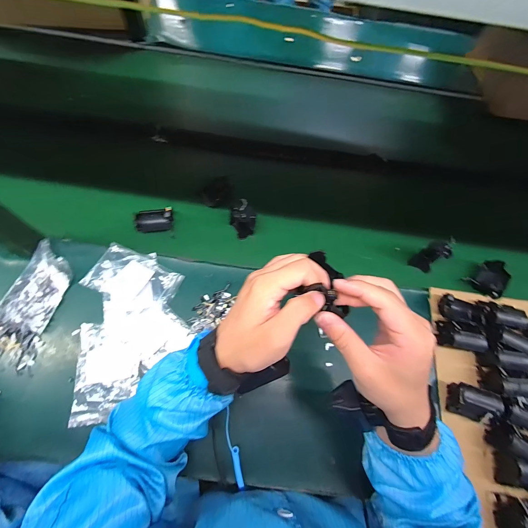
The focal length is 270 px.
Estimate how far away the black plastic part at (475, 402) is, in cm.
44.0
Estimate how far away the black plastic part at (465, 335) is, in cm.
48.1
